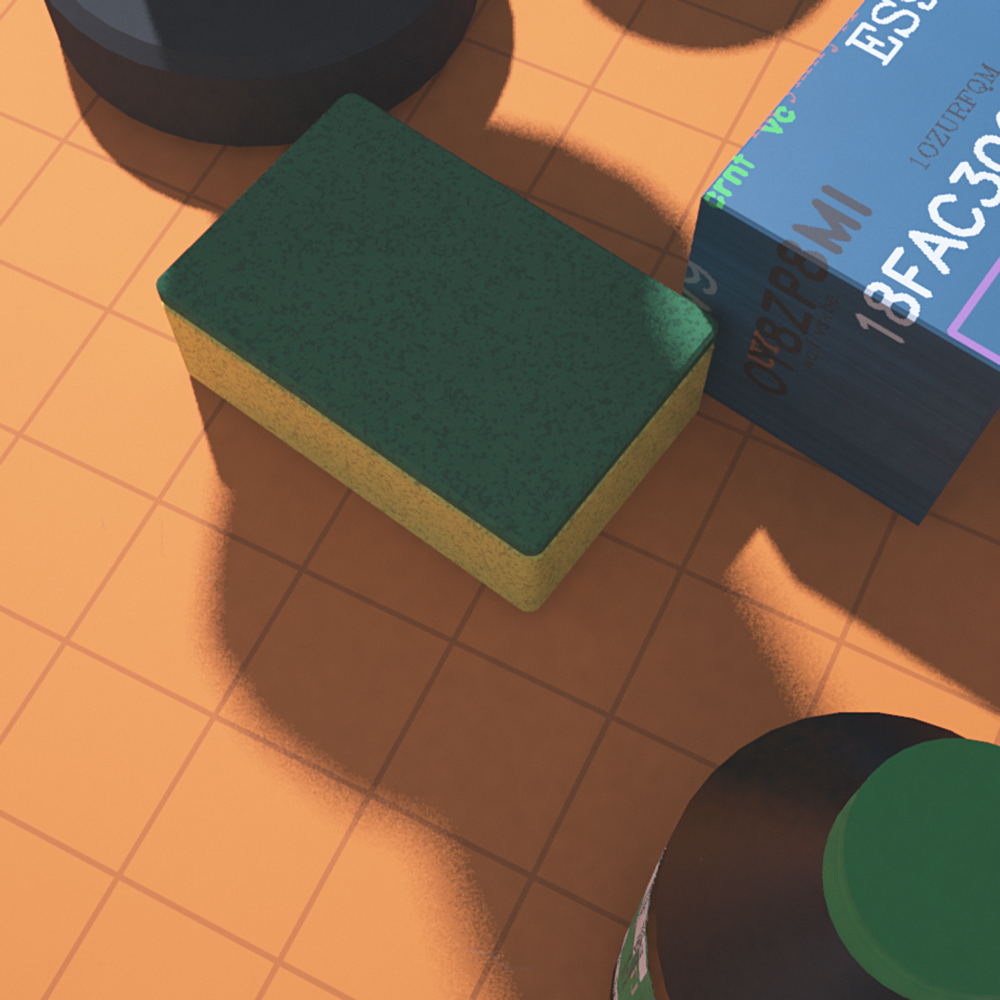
I need the actual distance from the sponge located at (440,345) to the point at (421,117), not the on-screen one. [cm]
10.5 centimeters.
I'd like to know which is nearer the camera: the point at (450,711) or the point at (421,117).
The point at (450,711).
Based on this photo, what's the distance between the point at (450,711) and the point at (562,449)? [cm]
6.6 centimeters.
how far away is the point at (969,826) from the camera in this shot
[cm]
18.1 centimeters.
